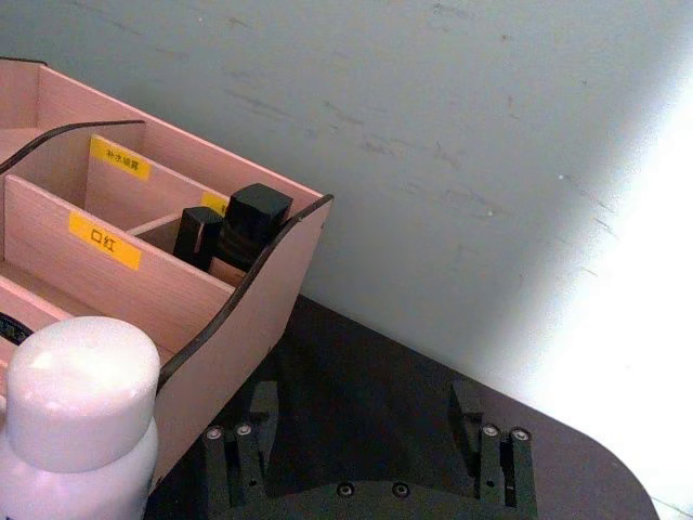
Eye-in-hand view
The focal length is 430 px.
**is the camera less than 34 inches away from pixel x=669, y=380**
yes

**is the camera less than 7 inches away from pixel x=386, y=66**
no

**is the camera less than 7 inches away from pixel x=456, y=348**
no

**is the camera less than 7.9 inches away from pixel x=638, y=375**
no

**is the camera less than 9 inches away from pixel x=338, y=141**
no

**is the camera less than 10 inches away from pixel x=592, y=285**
no

